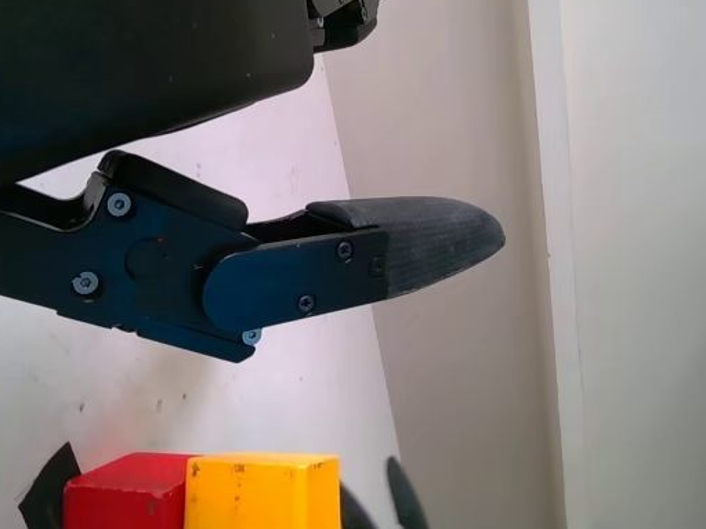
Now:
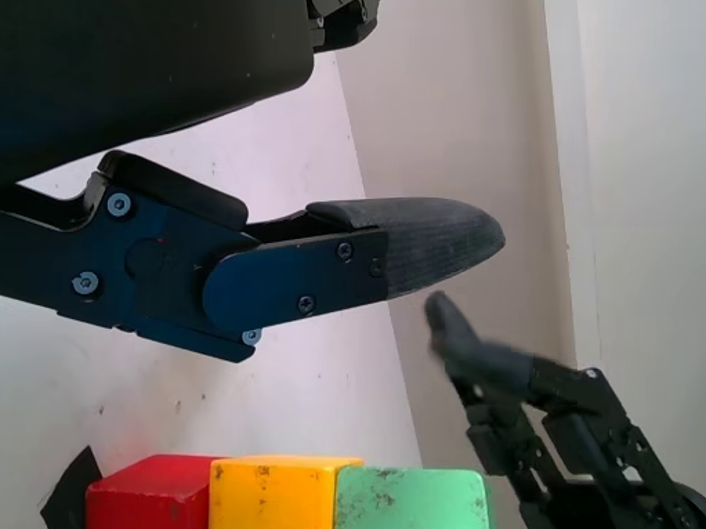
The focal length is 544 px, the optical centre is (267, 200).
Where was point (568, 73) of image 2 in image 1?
[551, 85]
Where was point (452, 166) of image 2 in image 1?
[437, 173]
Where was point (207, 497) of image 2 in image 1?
[184, 494]
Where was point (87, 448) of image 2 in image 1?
[67, 444]
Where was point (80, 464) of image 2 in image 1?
[59, 460]
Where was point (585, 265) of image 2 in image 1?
[564, 273]
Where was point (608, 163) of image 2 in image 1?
[589, 174]
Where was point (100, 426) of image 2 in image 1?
[80, 423]
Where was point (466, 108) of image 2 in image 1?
[451, 116]
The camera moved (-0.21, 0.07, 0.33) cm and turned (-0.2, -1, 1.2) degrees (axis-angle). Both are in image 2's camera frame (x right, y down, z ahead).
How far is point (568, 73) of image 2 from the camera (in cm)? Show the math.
Match in image 1: (551, 85)
Lens distortion: small
Corrected for the turn = (551, 85) rotated by (0.2, 1, -1.2) degrees = (561, 76)
Parallax in x = 561 - 568 = -7 px, too small to triangulate
Estimated depth ~ 28.4 cm
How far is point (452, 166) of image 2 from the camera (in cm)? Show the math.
Match in image 1: (437, 173)
Lens distortion: small
Corrected for the turn = (437, 173) rotated by (0.2, 1, -1.2) degrees = (447, 167)
Parallax in x = 447 - 452 = -5 px, too small to triangulate
Estimated depth ~ 35.3 cm
